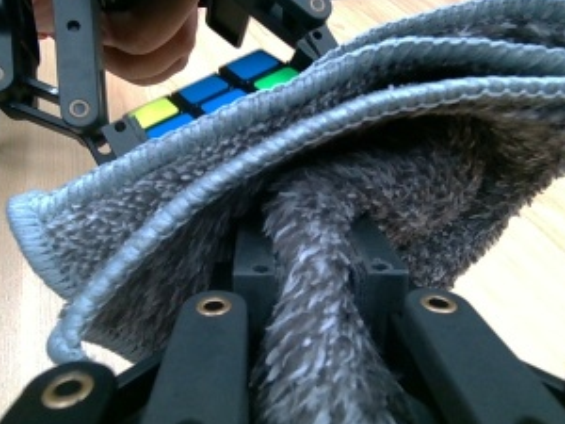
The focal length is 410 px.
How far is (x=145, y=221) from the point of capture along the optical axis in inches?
3.01

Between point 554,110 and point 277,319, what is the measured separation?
0.216ft

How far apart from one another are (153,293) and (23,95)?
0.07 meters

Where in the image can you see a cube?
[206, 95]

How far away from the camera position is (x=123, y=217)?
7.6 centimetres

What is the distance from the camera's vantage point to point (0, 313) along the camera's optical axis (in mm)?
196

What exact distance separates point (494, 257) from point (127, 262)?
0.24 meters

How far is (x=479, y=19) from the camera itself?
86 millimetres

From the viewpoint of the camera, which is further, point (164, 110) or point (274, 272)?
point (164, 110)

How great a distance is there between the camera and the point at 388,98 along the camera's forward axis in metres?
0.07

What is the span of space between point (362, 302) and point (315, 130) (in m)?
0.03

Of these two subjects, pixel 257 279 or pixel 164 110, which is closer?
pixel 257 279

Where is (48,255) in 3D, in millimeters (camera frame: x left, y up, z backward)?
(43, -8, -74)

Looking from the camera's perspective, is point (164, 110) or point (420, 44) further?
point (164, 110)

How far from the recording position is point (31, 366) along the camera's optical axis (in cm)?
18.1

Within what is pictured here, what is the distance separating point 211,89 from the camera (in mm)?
130

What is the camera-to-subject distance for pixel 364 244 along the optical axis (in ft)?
0.26

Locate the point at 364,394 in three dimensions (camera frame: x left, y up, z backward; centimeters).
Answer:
(-1.1, -2.4, -5.5)
